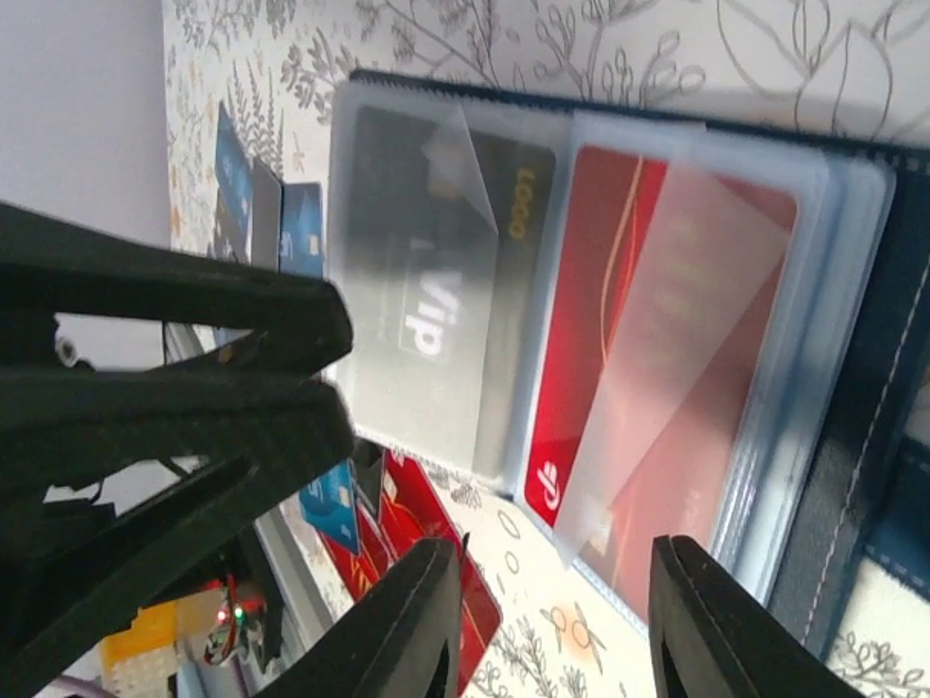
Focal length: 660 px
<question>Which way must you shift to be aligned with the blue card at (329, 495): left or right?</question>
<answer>left</answer>
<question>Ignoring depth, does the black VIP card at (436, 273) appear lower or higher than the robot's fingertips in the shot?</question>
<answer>higher</answer>
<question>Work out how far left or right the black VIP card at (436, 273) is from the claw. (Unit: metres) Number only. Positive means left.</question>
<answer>0.03</answer>
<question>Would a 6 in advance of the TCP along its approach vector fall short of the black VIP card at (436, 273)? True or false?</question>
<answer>false</answer>
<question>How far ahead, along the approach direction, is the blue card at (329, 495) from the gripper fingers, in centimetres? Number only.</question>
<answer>18</answer>
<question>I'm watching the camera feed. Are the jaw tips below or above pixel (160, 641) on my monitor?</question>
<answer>above</answer>
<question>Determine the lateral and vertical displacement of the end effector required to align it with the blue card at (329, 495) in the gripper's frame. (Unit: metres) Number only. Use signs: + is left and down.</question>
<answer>0.11, 0.13</answer>
